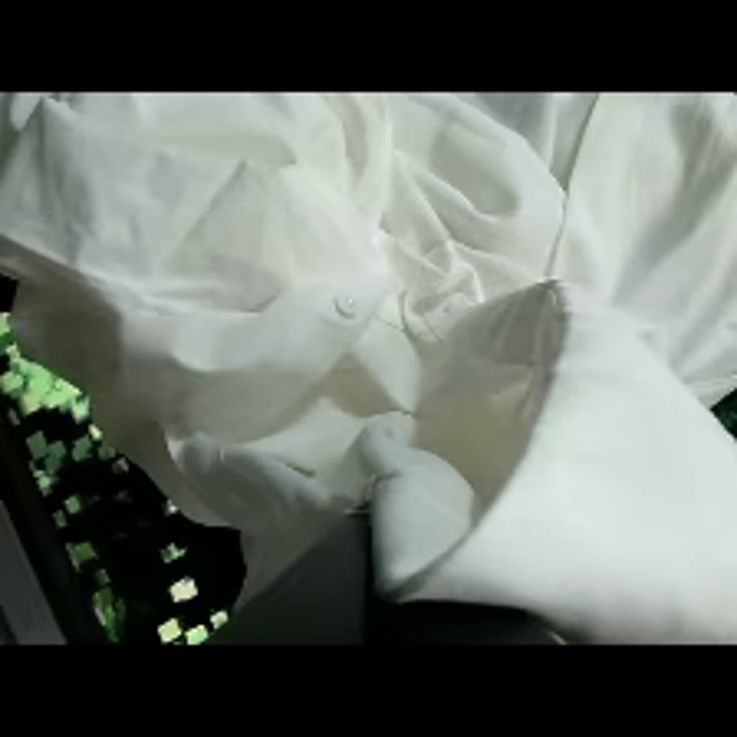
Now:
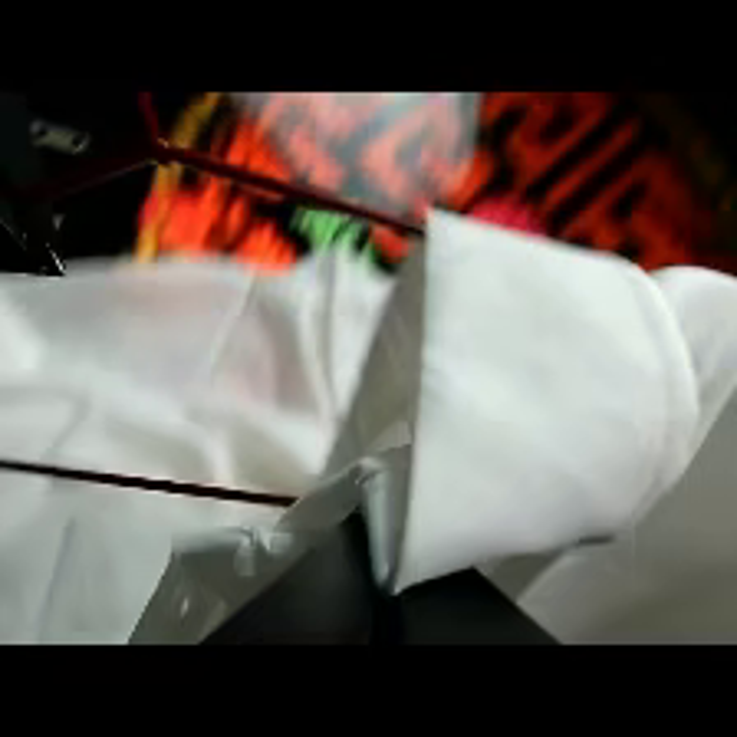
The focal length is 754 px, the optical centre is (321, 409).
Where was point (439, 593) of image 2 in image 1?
on the gripper
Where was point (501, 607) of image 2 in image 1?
on the gripper
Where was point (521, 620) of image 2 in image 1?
on the gripper
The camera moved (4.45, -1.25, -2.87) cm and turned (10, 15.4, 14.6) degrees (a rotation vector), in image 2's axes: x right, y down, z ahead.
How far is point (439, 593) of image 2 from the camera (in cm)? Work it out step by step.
In image 1: it moves with the camera, so can't triangulate
Depth ≈ 11.8 cm
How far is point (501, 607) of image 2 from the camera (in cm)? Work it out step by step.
In image 1: it moves with the camera, so can't triangulate
Depth ≈ 11.3 cm
